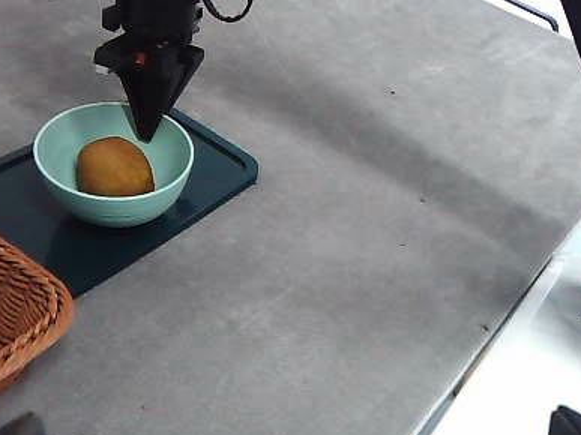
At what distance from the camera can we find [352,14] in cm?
95.4

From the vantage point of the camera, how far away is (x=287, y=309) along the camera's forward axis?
1.736ft

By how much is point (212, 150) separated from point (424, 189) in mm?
211

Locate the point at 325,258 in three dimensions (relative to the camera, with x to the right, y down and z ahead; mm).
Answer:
(30, 35, 580)

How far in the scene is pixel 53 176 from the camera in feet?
1.790

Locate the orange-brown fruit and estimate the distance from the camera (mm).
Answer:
[114,167], 547 mm

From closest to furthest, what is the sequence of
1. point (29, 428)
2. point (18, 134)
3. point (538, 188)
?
point (29, 428) < point (18, 134) < point (538, 188)

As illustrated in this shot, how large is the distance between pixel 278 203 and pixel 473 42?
18.58 inches

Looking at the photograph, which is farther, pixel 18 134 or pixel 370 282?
pixel 18 134

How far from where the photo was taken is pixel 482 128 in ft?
2.578

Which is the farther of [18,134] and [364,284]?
[18,134]

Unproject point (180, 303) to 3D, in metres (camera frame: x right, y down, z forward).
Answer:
(-0.084, 0.066, 0.517)

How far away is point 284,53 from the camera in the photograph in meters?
0.841

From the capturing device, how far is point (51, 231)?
0.550m

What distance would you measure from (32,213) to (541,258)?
1.472 feet

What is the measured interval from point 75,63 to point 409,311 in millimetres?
449

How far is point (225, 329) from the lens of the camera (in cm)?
50.4

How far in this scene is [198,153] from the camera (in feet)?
2.154
